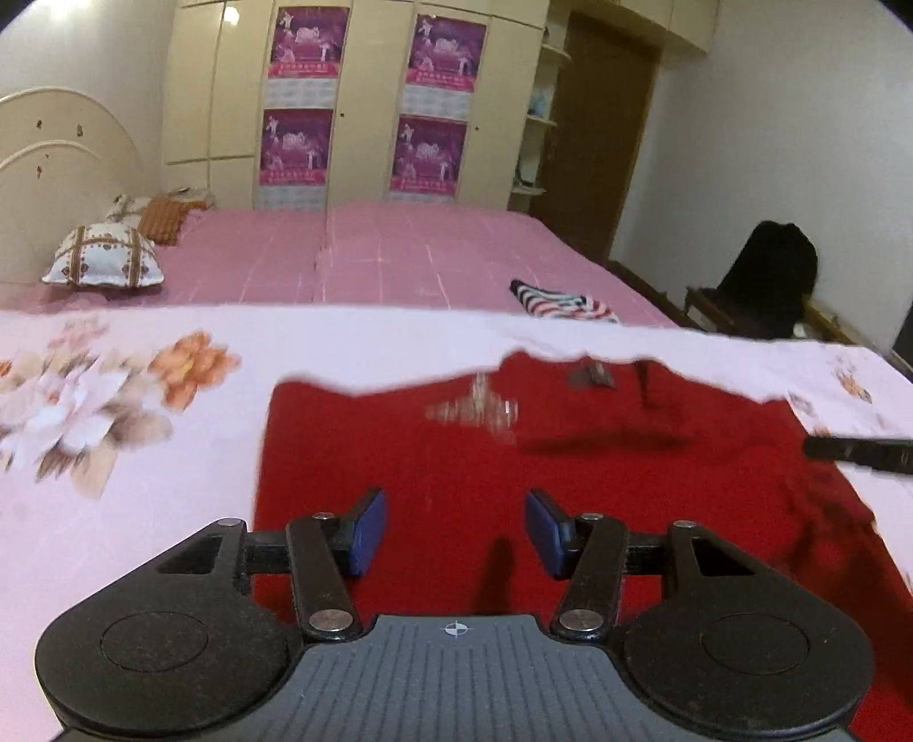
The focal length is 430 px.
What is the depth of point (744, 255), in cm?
199.9
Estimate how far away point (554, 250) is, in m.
1.456
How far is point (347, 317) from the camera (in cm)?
34.1
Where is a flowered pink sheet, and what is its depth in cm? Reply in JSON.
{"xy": [143, 457], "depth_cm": 19.0}
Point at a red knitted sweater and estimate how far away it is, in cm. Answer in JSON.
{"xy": [571, 486], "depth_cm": 21.4}
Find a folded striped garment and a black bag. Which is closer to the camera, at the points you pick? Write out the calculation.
Folded striped garment: pixel (562, 303), depth ≈ 101.6 cm
Black bag: pixel (765, 280), depth ≈ 189.7 cm
Comparison: 101.6 < 189.7
Closer: folded striped garment
